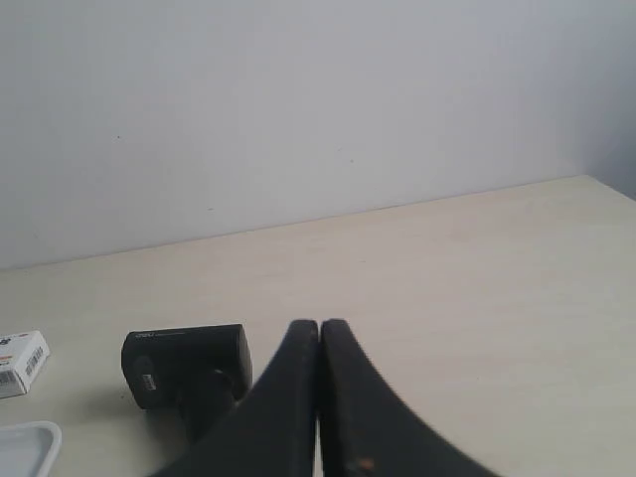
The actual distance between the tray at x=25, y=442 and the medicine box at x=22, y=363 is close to 3.2 inches.
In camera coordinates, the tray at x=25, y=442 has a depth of 15.7 inches.
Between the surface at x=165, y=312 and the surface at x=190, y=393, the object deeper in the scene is the surface at x=165, y=312.
